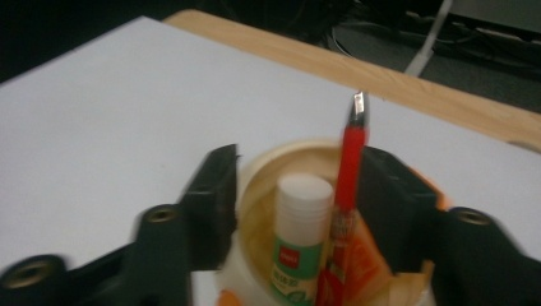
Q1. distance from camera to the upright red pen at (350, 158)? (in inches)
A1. ~4.3 in

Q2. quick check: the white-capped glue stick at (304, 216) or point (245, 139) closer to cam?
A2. The white-capped glue stick at (304, 216)

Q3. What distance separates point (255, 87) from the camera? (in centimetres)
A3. ~32.8 cm

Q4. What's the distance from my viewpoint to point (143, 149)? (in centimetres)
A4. ~26.5 cm

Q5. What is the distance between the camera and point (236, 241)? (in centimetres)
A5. ~8.7 cm

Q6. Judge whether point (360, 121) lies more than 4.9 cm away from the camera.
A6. Yes

